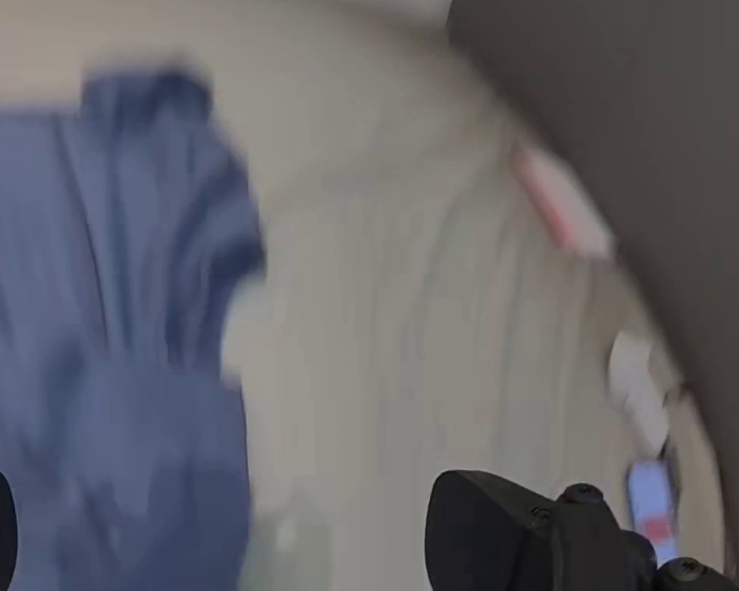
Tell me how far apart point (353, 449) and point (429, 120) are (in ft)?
1.937

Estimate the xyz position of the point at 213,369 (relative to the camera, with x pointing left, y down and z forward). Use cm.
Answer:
(11.2, 5.5, 31.0)

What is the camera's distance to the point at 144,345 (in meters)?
0.292

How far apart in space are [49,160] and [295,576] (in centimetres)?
43.1

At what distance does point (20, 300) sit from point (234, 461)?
204 millimetres

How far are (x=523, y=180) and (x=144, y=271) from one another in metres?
0.646

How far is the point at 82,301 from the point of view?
0.937 feet

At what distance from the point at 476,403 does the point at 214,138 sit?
38.9 cm

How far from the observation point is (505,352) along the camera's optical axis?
1.511ft

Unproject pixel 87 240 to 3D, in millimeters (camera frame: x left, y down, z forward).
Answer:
(232, -46, 316)

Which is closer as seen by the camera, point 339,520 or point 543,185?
point 339,520

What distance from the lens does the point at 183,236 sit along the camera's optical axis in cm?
36.3

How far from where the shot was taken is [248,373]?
32.0 centimetres

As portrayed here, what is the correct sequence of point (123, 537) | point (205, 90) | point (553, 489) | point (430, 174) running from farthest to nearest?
1. point (430, 174)
2. point (205, 90)
3. point (553, 489)
4. point (123, 537)

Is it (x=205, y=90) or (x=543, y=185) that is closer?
(x=205, y=90)

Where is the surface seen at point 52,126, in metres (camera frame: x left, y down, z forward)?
(0.335, -0.189, 0.373)

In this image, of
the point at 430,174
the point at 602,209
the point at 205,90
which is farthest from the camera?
the point at 602,209

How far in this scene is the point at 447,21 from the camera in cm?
120.3

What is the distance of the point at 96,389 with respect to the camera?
257mm

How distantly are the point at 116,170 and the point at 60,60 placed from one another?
11.13 inches

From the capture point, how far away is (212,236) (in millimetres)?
376

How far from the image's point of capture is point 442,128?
735mm
